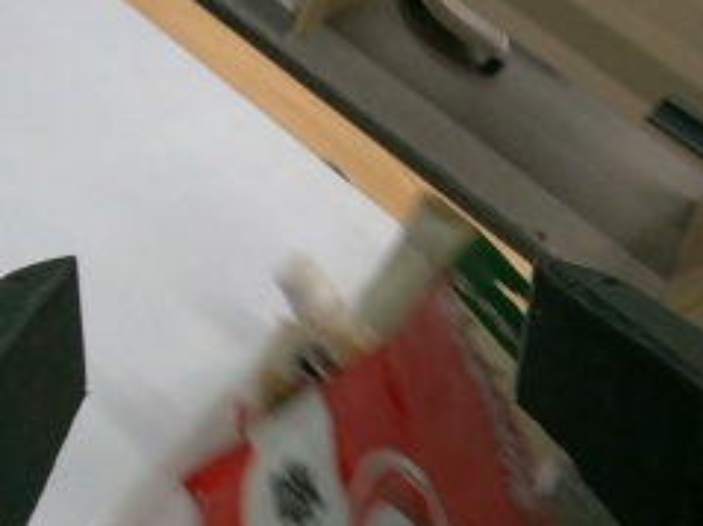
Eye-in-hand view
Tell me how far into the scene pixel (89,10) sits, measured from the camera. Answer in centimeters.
Approximately 51.0 centimeters.
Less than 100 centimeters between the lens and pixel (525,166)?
Nope.
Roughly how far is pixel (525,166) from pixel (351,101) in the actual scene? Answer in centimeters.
Approximately 49.2 centimeters.
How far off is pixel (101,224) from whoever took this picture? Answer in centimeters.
Approximately 39.7 centimeters.
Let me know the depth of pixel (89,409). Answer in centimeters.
Approximately 32.9 centimeters.
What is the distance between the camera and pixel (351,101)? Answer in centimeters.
Approximately 162.4 centimeters.
